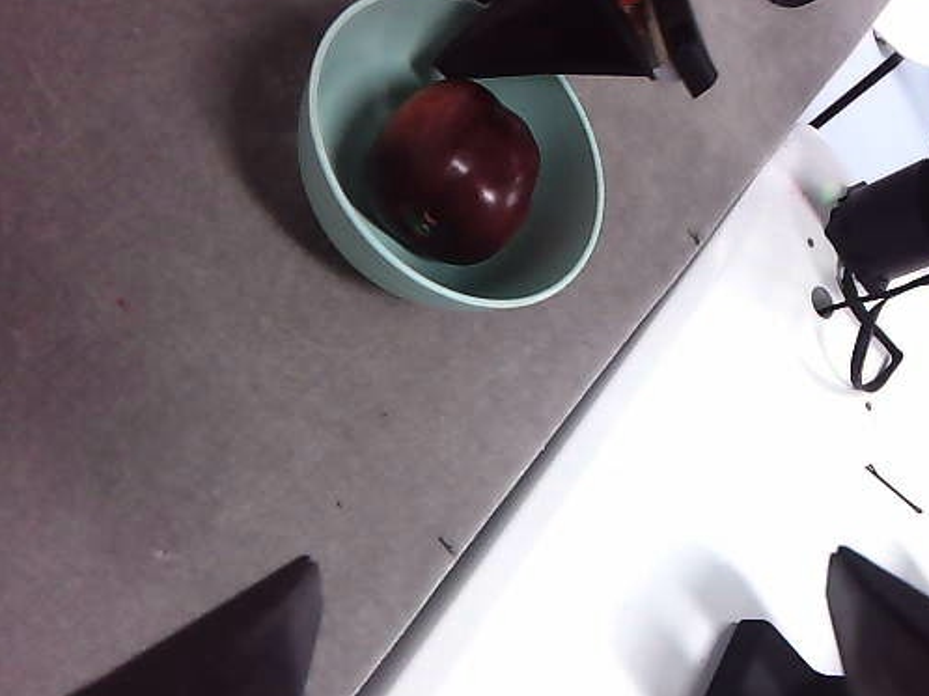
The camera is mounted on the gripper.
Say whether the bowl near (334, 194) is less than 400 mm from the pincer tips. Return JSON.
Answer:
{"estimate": true}
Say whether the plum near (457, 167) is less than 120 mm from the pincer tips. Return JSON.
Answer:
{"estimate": false}
